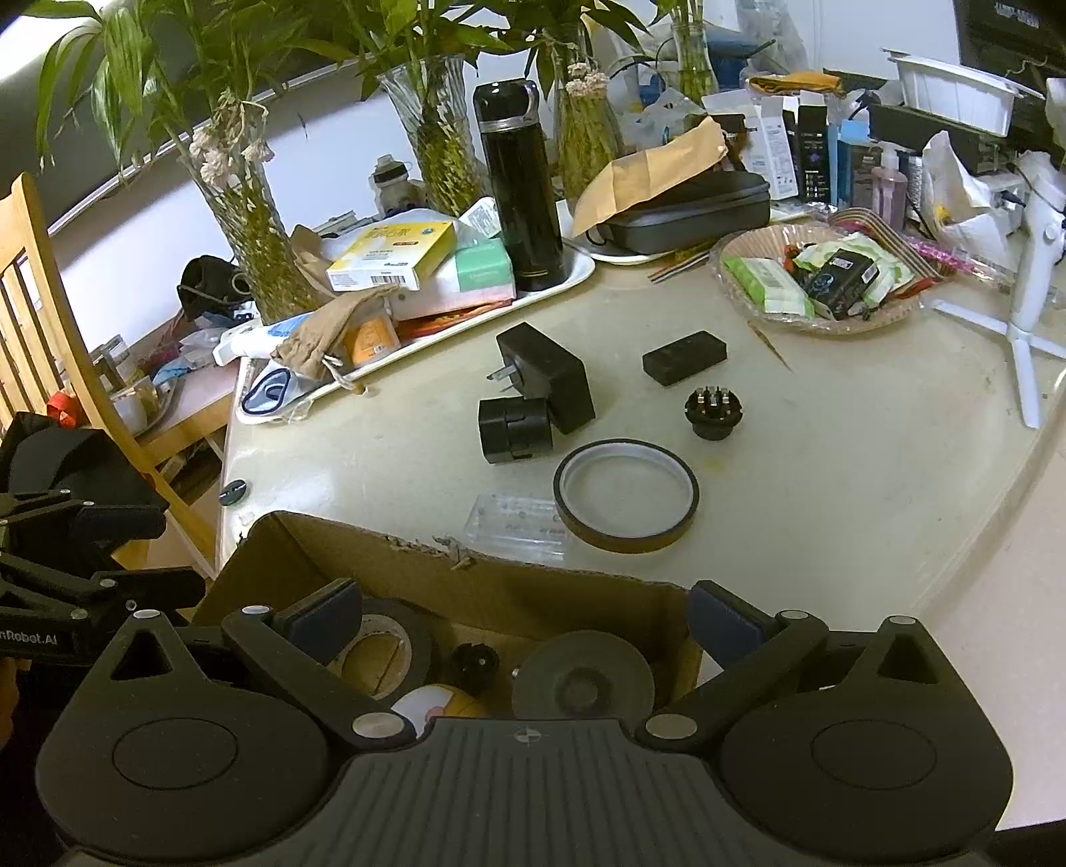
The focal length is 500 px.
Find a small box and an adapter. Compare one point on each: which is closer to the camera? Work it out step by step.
Small box: at (401, 254), depth ≈ 46.4 cm
Adapter: at (538, 365), depth ≈ 34.2 cm
Compare the depths: 34.2 < 46.4
Closer to the camera: adapter
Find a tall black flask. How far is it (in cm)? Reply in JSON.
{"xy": [505, 107], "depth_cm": 39.7}
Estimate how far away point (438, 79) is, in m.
0.452
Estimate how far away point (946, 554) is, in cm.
22.3
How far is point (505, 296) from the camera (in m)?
0.510
